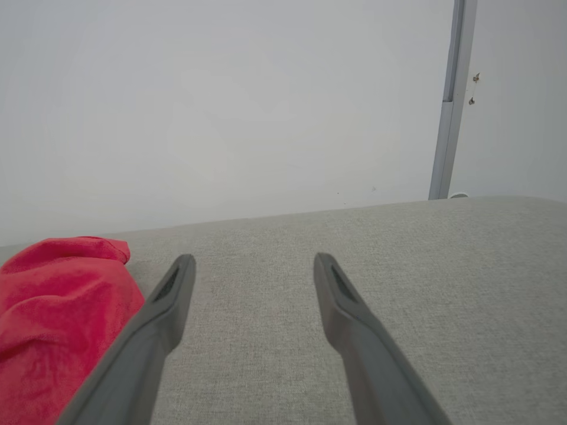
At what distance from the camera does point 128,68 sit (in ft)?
1.49

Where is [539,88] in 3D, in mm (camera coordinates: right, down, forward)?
(465, -227, 573)

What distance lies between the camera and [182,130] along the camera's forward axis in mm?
505

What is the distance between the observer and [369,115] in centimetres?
51.7

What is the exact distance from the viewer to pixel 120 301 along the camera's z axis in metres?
0.20

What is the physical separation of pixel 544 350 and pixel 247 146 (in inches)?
17.70

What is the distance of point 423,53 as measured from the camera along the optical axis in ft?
1.57

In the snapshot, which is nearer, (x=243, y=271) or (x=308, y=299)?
(x=308, y=299)

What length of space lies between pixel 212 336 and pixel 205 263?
9.9 cm

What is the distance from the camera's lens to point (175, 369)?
0.20 metres

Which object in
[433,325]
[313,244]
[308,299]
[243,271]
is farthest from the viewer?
[313,244]

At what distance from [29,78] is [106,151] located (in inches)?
6.74

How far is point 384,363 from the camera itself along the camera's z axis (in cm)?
6.8

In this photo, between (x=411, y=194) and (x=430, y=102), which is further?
(x=411, y=194)

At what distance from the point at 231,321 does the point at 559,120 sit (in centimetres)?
72.2

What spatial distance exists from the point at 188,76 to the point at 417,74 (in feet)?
1.21

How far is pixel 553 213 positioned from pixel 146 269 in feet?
1.52

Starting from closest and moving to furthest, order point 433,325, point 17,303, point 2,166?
point 17,303
point 433,325
point 2,166

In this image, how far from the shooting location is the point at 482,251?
29.8 centimetres

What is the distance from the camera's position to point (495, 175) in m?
0.65

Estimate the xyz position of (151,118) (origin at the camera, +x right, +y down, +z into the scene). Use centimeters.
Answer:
(-23.1, -16.5, 49.2)

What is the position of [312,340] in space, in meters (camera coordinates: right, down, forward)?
(0.021, 0.094, 0.218)

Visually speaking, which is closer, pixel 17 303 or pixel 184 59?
pixel 17 303
